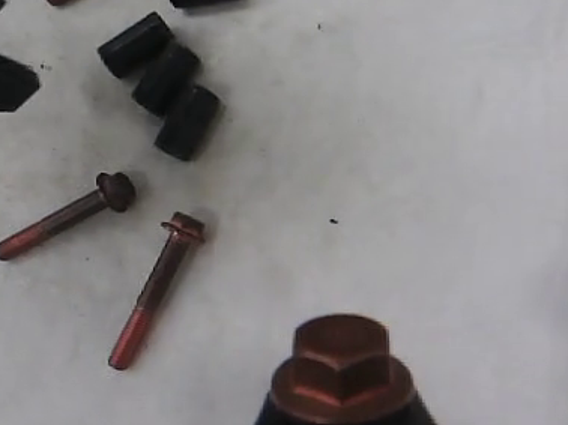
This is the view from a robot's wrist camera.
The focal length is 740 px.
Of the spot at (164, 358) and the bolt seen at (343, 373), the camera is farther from the spot at (164, 358).
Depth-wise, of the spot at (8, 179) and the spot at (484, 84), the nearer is the spot at (484, 84).
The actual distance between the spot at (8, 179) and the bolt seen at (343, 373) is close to 0.309 m.
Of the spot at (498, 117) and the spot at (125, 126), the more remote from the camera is the spot at (125, 126).
